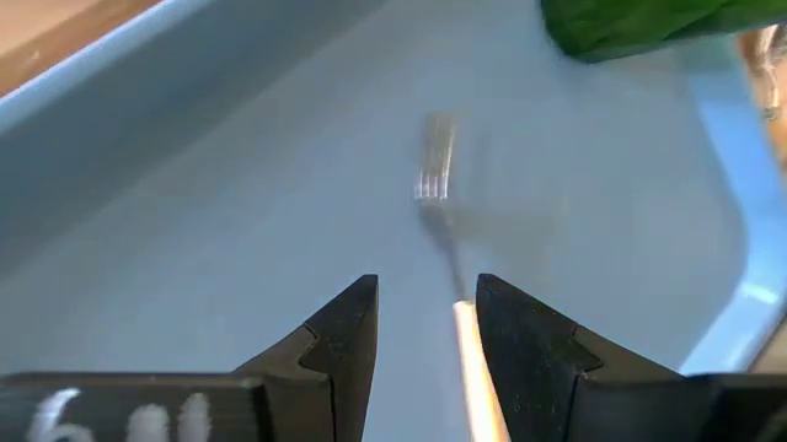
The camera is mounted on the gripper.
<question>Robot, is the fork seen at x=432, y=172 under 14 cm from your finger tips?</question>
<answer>Yes.</answer>
